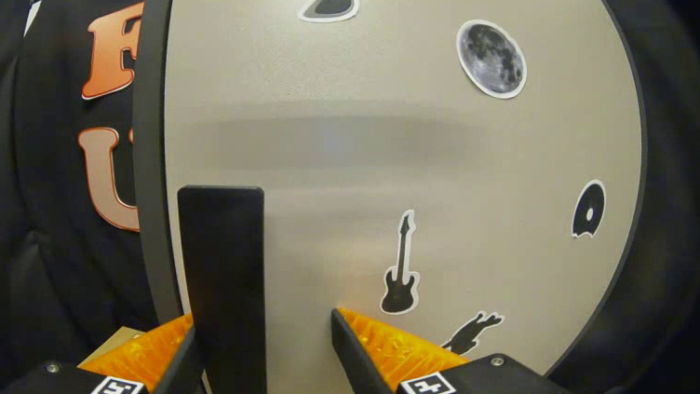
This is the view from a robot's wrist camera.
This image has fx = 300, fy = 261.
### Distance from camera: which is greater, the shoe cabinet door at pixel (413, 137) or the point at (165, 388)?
shoe cabinet door at pixel (413, 137)

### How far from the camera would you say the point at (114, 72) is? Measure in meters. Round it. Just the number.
0.48

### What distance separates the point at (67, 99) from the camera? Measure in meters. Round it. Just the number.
0.50

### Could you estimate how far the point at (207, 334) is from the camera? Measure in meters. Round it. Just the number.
0.11

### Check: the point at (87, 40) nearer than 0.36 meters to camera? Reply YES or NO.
NO.

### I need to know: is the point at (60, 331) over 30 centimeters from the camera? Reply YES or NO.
YES.

